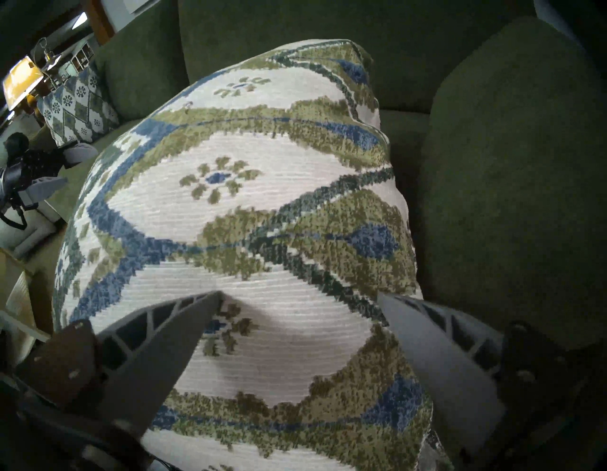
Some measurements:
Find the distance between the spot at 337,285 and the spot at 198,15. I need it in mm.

892 mm

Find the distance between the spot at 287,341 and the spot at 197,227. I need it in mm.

79 mm

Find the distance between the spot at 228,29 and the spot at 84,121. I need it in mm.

913 mm

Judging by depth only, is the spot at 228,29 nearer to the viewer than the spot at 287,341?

no

